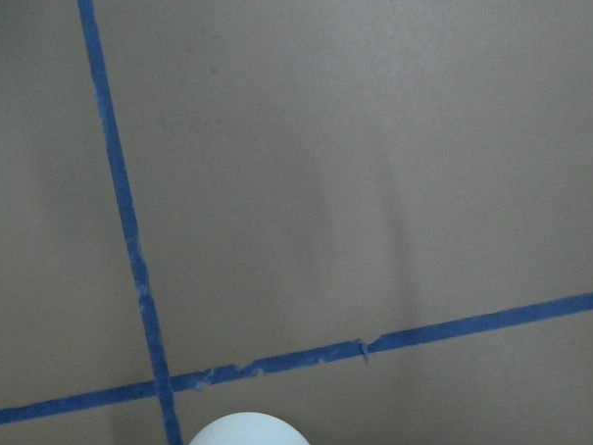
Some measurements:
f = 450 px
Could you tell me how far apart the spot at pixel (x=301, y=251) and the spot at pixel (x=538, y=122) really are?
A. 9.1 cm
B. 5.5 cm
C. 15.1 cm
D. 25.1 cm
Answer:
C. 15.1 cm
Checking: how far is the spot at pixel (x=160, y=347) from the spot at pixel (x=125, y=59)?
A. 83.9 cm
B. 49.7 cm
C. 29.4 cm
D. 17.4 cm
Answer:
D. 17.4 cm
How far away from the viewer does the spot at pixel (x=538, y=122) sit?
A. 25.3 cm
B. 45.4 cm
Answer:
A. 25.3 cm
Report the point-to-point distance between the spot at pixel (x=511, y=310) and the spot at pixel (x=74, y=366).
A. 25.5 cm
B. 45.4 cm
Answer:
A. 25.5 cm
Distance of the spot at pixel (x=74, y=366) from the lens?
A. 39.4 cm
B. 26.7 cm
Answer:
B. 26.7 cm
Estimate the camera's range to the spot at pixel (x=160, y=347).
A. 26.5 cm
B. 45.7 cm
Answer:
A. 26.5 cm
